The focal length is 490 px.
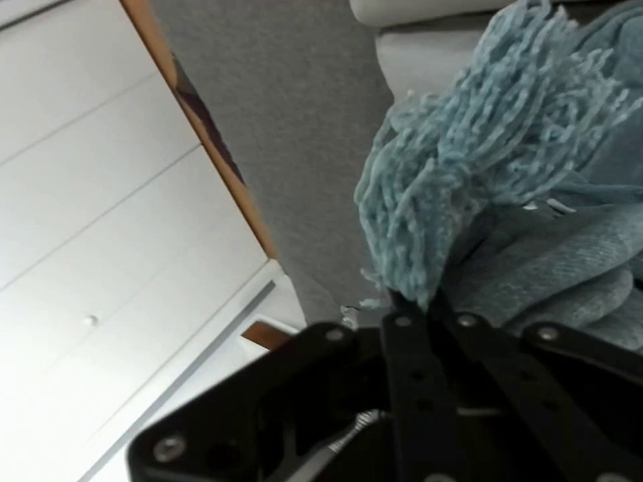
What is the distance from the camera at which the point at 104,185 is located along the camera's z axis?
6.651 ft

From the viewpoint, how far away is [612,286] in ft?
0.527

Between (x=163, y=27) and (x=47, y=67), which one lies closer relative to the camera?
(x=163, y=27)

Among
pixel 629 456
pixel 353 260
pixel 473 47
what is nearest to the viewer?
pixel 629 456

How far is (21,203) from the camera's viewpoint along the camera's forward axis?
1.807 metres

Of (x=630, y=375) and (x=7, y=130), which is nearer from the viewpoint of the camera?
(x=630, y=375)

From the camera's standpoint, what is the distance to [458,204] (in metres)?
0.139

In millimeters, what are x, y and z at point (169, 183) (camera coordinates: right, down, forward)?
(-694, -265, 2246)

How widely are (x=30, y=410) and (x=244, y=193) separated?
1.321 m

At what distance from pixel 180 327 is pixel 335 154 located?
1.569 m

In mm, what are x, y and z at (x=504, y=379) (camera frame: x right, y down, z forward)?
(36, 27, 96)

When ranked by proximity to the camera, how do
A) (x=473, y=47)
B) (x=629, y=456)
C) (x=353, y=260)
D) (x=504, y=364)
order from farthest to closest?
(x=353, y=260) > (x=473, y=47) > (x=504, y=364) > (x=629, y=456)

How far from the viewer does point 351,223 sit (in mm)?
1281

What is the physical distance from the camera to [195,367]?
2.441m

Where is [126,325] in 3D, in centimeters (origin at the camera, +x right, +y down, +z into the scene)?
(-86.6, 37.6, 217.4)

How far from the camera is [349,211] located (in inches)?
49.41

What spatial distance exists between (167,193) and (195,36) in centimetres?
120.3

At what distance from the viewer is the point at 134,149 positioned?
2.109m

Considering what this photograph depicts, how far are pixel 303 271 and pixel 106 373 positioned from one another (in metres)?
1.100

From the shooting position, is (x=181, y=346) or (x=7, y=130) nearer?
(x=7, y=130)

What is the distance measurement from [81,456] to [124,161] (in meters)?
1.283

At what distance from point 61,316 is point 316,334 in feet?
7.020

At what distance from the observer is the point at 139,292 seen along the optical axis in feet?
7.228
